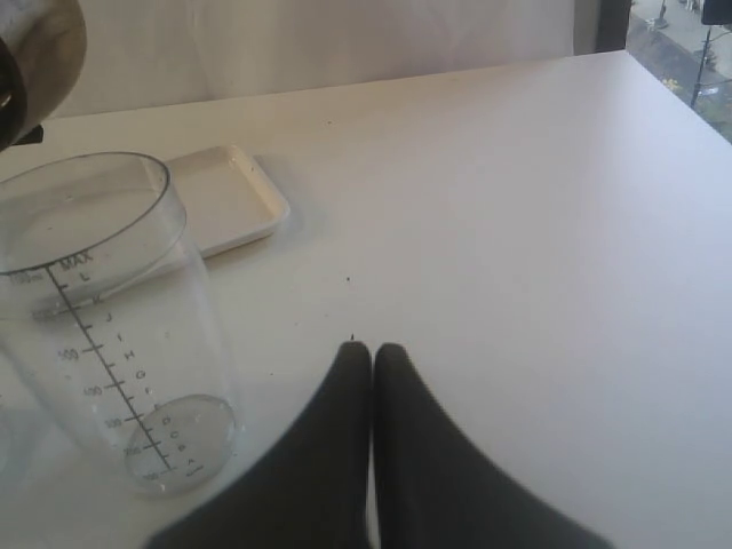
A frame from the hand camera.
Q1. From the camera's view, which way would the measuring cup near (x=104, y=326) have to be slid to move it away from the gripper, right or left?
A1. left

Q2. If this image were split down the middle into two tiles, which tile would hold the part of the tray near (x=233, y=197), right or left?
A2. left

